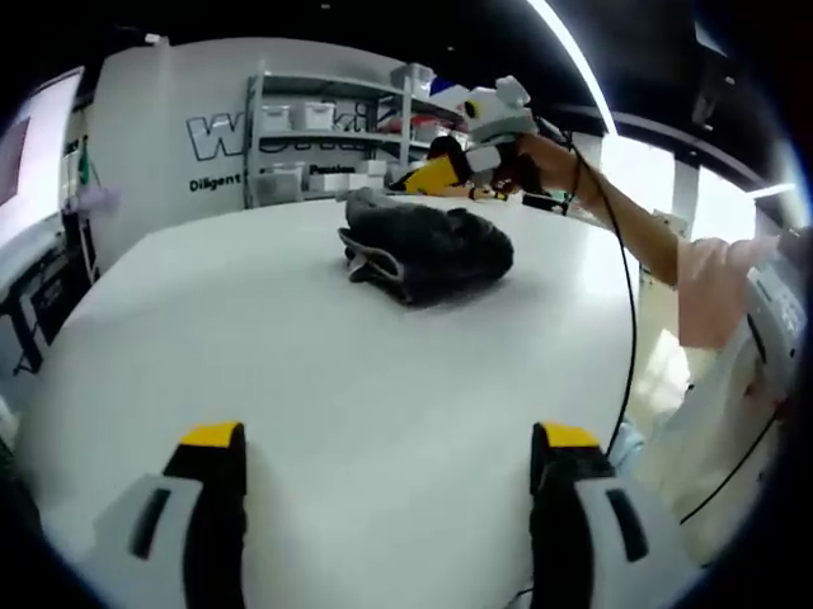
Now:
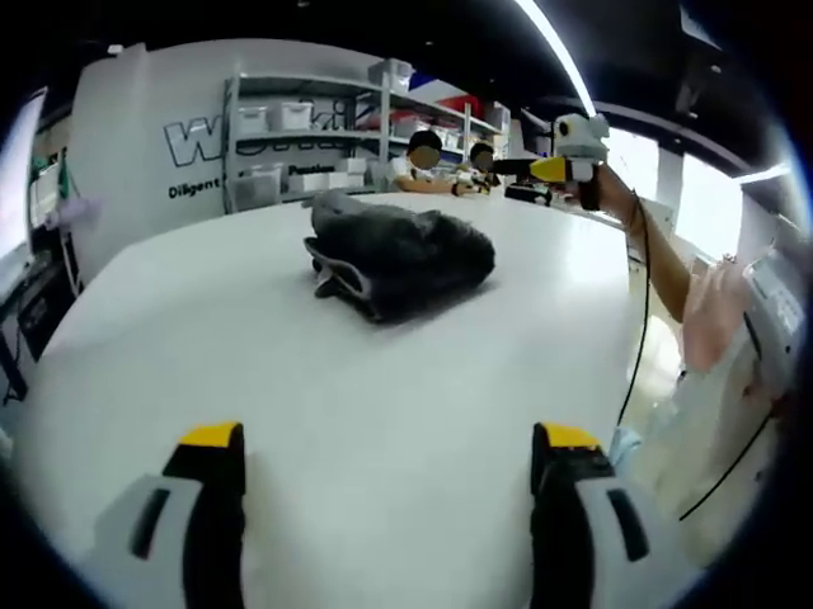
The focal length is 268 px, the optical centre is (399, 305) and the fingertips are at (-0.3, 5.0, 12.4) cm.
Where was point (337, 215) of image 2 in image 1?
[371, 208]
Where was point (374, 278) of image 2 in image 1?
[407, 265]
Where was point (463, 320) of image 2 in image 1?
[483, 313]
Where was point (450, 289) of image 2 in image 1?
[472, 283]
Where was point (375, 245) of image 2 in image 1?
[411, 235]
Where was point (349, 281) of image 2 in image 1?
[385, 266]
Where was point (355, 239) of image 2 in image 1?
[392, 228]
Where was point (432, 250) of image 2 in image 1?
[459, 243]
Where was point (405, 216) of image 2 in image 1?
[437, 211]
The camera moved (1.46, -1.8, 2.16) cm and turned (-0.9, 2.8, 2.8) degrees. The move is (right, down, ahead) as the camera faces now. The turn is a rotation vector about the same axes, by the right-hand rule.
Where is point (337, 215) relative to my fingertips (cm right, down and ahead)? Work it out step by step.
In image 1: (371, 208)
Lens distortion: too large to triangulate
Depth ~ 26.6 cm
Right of the camera ~ -6.6 cm
Down from the camera ~ -9.5 cm
From the fingertips = (right, down, depth) - fingertips = (-6.6, -9.5, 26.6) - (-0.3, 5.0, 12.4) = (-6.3, -14.5, 14.2) cm
Would the fingertips close on that exact spot? no
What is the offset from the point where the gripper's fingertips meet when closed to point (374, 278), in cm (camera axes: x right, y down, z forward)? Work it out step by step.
In image 1: (407, 265)
Lens distortion: small
Corrected for the turn = (407, 265) rotated by (0.9, -2.8, -2.8) degrees = (392, 261)
Shift in x = 392 - 374 = 18 px
Pixels from centre = 392 - 399 = -7 px
Depth = (focal length * move right - pixels from centre * move ahead) / shift = (268 * 1.46 - (-7) * 2.16) / 18 = (391.28 - (-15.12)) / 18 = 406.4 / 18 = 22.6 cm
Right of the camera = (x - centre x) * depth / focal length = (374 - 399) * 22.6 / 268 = -2.1 cm
Down from the camera = (y - centre y) * depth / focal length = (278 - 305) * 22.6 / 268 = -2.3 cm
From the fingertips = (right, down, depth) - fingertips = (-2.1, -2.3, 22.6) - (-0.3, 5.0, 12.4) = (-1.8, -7.3, 10.2) cm
Would the fingertips close on that exact spot? no
